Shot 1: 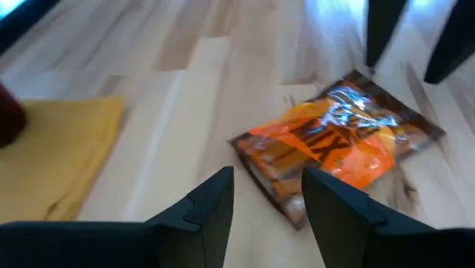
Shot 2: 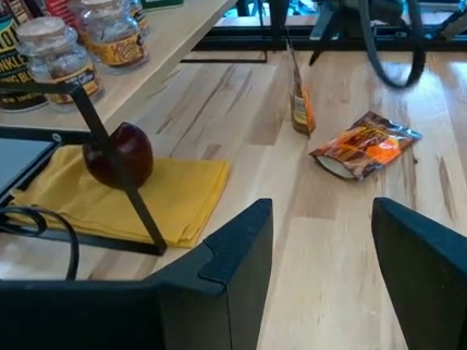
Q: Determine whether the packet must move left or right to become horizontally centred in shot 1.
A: left
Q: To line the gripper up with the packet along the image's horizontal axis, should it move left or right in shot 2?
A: right
